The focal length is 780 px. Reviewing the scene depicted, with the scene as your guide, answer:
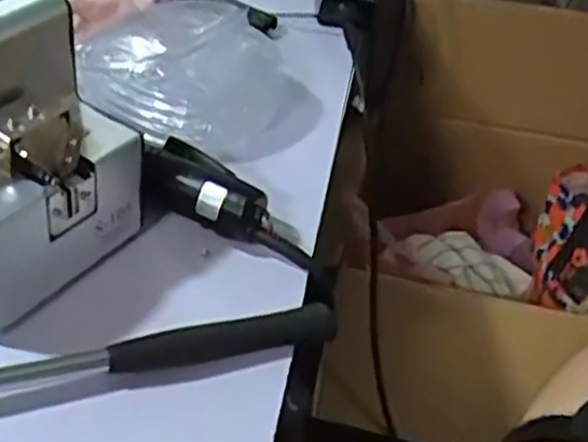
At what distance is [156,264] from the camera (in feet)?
1.701

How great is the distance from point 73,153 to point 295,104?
0.256 metres

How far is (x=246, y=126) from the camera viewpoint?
59.9 cm

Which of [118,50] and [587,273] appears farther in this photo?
[587,273]

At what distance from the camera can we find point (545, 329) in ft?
2.567

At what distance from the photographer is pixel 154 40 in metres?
0.659

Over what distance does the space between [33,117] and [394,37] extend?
2.151 ft

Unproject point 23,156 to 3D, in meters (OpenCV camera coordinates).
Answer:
(-0.142, -0.034, 0.397)

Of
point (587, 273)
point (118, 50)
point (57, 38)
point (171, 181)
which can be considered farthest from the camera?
point (587, 273)

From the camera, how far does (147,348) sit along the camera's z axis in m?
0.417

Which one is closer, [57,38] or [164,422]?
[164,422]

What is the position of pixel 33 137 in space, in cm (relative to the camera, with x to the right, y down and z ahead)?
(-13.9, -4.5, 40.7)

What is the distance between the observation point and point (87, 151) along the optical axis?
0.437 m

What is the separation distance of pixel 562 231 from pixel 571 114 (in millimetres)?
259

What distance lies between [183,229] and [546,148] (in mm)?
618

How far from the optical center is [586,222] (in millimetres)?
902

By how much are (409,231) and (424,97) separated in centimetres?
27.5

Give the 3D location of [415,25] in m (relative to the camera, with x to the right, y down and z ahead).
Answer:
(0.147, -0.238, 0.976)

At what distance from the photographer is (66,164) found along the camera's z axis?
1.377 feet

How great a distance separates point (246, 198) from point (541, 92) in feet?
2.232

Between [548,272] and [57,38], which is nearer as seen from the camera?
[57,38]

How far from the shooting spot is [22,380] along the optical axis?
1.283 ft

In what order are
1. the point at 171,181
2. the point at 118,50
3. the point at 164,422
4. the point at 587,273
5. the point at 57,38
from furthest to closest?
the point at 587,273, the point at 118,50, the point at 171,181, the point at 57,38, the point at 164,422
